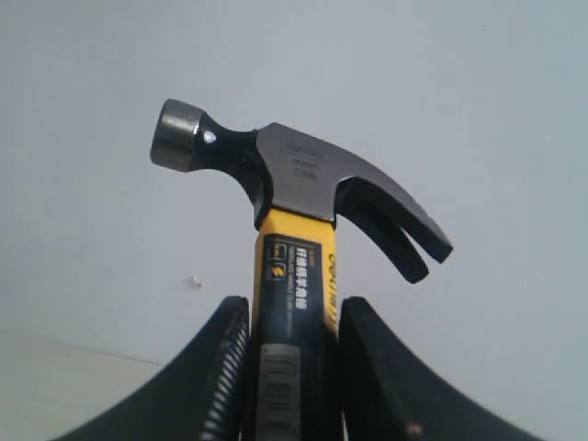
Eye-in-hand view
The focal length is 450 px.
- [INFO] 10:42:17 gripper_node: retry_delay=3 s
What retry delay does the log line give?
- 3 s
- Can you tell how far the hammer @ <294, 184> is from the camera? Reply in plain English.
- Roughly 124 mm from the viewpoint.
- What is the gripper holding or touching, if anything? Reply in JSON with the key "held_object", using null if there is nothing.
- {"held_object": "claw hammer"}
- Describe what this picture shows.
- A claw hammer with a yellow and black handle is held upright between two dark gripper fingers against a plain pale background.
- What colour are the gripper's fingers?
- Black
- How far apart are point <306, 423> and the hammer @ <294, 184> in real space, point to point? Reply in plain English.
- About 60 mm.
